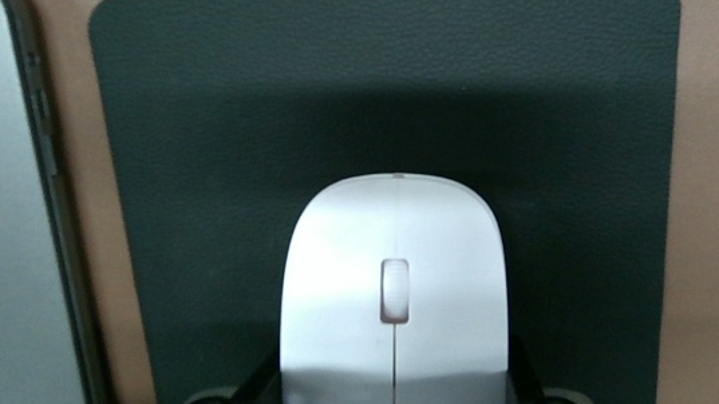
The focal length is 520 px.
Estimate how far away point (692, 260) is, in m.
0.154
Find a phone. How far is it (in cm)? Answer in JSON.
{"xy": [55, 377], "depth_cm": 15.8}
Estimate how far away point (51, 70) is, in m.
0.146
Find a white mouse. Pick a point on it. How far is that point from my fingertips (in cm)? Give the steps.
Where the fingertips would meet: at (400, 359), depth ≈ 16.4 cm
White mouse: at (394, 319), depth ≈ 12.6 cm
Forward = object depth - fingertip depth = 12.6 - 16.4 = -3.8 cm
Right of the fingertips ≈ 0.1 cm
Down from the fingertips ≈ -2.5 cm
Total distance = √(forward² + right² + down²) = √((-3.8)² + 0.1² + (-2.5)²) = 4.5 cm
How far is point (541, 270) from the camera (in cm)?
15.4
